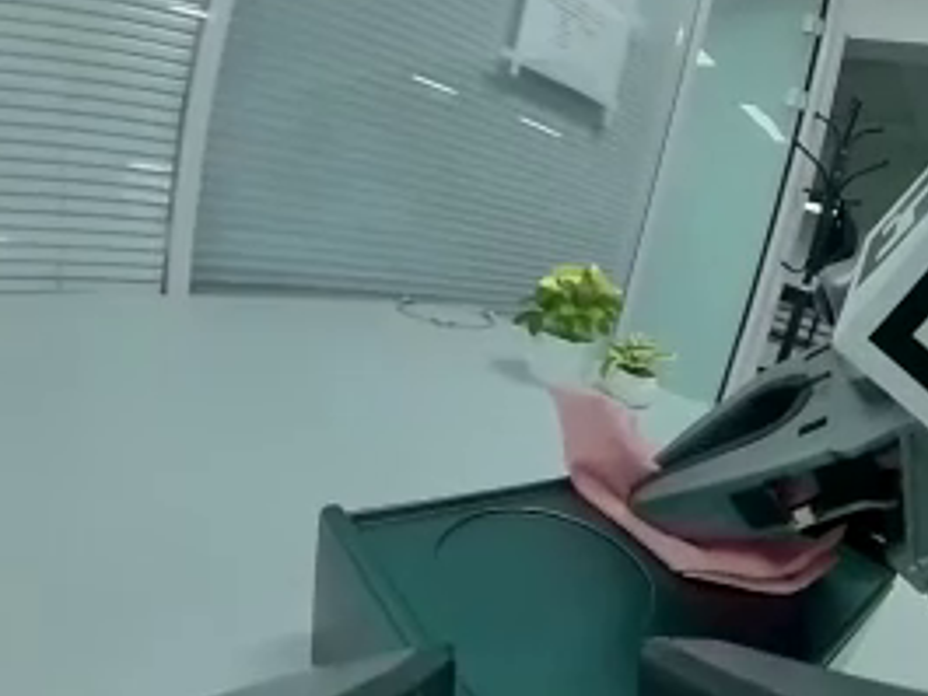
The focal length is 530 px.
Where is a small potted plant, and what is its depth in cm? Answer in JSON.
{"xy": [569, 316], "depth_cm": 61.6}
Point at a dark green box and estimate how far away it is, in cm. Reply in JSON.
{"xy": [548, 603], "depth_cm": 17.2}
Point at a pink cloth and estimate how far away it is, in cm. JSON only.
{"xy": [607, 452], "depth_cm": 24.1}
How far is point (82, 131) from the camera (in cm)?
52.7
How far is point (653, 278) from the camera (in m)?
1.618
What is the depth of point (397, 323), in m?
0.798
